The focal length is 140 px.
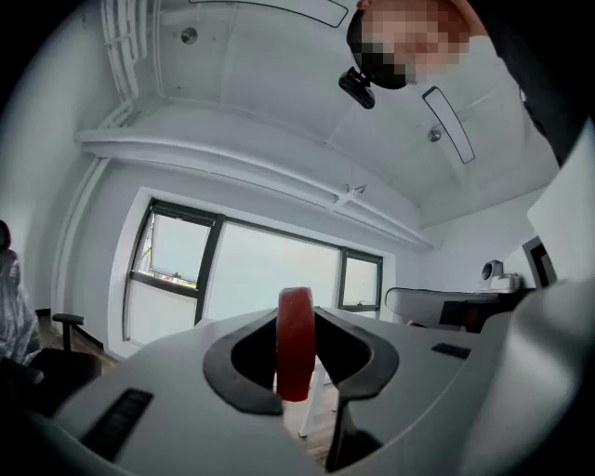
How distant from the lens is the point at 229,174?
1.033 metres

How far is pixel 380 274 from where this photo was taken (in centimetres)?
212.3

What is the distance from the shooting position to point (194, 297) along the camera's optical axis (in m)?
1.138

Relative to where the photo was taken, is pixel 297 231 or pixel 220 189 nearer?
pixel 220 189

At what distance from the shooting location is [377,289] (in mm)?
2079

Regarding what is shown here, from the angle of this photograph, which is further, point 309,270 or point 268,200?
point 309,270

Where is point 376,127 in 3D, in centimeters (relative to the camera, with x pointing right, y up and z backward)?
(102.9, 146.0, -141.8)

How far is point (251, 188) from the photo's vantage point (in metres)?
1.302

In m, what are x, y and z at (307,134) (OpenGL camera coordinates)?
(0.133, 1.449, -1.683)

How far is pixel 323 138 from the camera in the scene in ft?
5.654

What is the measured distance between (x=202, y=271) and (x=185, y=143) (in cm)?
113.2

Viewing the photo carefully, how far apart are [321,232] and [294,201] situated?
45.3 centimetres

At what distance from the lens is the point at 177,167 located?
1011 mm

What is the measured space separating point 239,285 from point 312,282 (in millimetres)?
888

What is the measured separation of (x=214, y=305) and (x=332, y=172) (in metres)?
2.105

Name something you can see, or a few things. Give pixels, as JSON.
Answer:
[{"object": "meat", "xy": [295, 342]}]

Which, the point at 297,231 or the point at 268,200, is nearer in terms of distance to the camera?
the point at 268,200

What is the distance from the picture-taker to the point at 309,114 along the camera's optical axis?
143.7 centimetres
